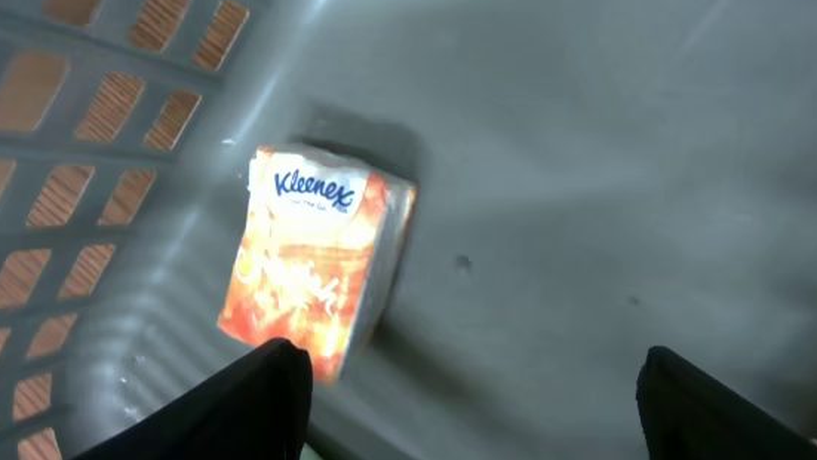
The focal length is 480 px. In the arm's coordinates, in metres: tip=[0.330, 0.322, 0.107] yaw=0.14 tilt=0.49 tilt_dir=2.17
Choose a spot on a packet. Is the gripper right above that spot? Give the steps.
Packet: pixel (328, 205)
Going straight down, the gripper lands at: (519, 285)
Error right in the picture: about -0.059 m
Error up in the picture: about 0.030 m
Picture right, in the arm's axes = (cos(yaw), sin(yaw)) = (cos(0.14), sin(0.14)) = (0.990, 0.140)
Picture up, in the arm's axes = (-sin(yaw), cos(yaw)) = (-0.140, 0.990)
Move = error right * picture right + error up * picture up = -0.059 * (0.990, 0.140) + 0.030 * (-0.140, 0.990) = (-0.063, 0.021) m
Goal = tip + move = (0.330, 0.322) + (-0.063, 0.021) = (0.267, 0.343) m
Distance to move = sqrt((-0.063)^2 + 0.021^2) = 0.066 m
Lined up (within 0.02 m)? 0.066 >= 0.02, so no
